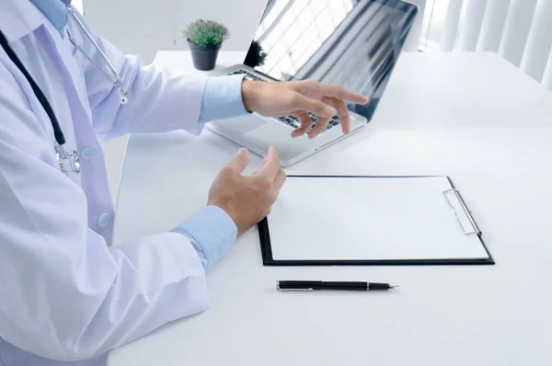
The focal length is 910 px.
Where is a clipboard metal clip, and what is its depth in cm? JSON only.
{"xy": [465, 212], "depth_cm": 131.7}
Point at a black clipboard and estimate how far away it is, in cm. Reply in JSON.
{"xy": [377, 262], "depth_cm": 121.3}
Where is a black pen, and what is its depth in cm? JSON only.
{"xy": [329, 285], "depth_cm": 116.8}
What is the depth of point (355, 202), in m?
1.335
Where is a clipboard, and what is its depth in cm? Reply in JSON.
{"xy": [443, 194], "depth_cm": 136.6}
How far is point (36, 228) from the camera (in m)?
1.048
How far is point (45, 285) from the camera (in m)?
1.053
